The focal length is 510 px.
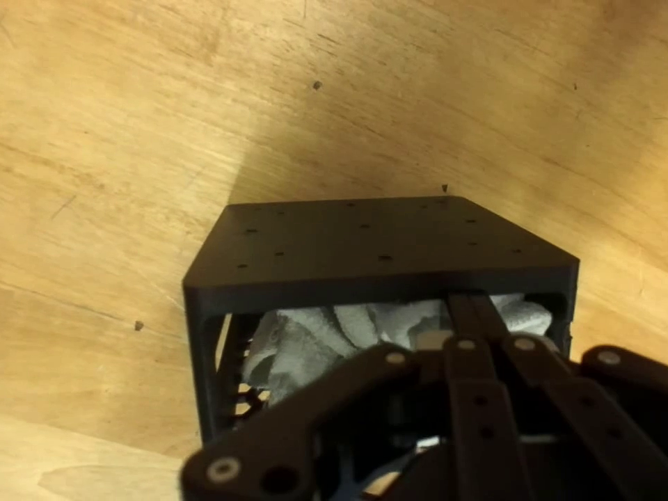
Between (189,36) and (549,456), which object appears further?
(189,36)

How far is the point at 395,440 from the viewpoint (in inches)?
4.77

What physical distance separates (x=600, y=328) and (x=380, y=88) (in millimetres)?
216

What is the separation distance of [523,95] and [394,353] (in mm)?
223

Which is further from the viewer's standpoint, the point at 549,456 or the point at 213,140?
the point at 213,140

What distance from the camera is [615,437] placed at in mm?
83

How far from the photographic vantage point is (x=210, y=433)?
17.8cm

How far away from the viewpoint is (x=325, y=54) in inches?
10.70

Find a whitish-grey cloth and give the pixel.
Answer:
[322, 333]

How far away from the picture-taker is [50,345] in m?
0.30

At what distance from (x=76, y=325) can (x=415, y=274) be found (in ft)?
0.73

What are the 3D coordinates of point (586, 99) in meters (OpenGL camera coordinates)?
(0.148, 0.089, -0.290)

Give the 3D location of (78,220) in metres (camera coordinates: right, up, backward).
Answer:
(-0.136, 0.016, -0.285)

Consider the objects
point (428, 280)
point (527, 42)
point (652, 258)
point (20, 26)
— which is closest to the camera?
point (428, 280)

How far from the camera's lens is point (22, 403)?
31.1cm

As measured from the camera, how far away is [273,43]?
268mm

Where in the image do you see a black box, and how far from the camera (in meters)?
(371, 240), 0.204 meters

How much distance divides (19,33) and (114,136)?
2.39 inches

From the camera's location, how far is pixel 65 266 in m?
0.29
